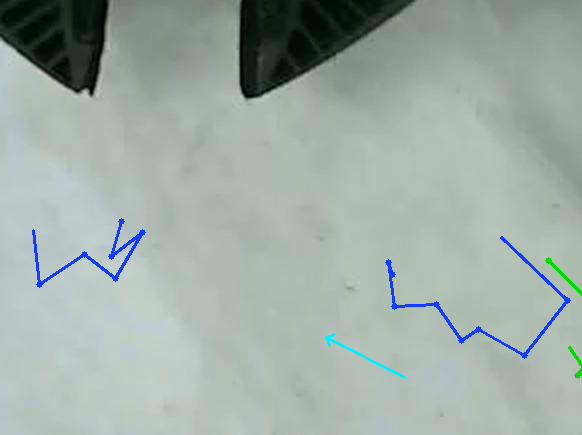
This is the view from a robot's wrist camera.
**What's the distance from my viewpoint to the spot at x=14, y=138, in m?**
Close to 0.141 m.

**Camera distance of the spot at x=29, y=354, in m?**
It's roughly 0.148 m from the lens.

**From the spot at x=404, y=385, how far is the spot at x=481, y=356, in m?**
roughly 0.014 m

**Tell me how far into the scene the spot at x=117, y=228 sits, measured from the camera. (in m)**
I'd say 0.147 m.

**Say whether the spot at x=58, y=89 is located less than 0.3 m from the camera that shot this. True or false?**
true

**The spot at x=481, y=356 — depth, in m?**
It's roughly 0.161 m from the lens.

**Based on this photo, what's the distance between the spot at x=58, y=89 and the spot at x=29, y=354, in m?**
Approximately 0.045 m.

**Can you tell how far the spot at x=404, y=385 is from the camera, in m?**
It's 0.159 m away.

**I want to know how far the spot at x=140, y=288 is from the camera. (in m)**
It's 0.149 m away.

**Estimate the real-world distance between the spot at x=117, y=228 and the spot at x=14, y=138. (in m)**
The distance is about 0.022 m.

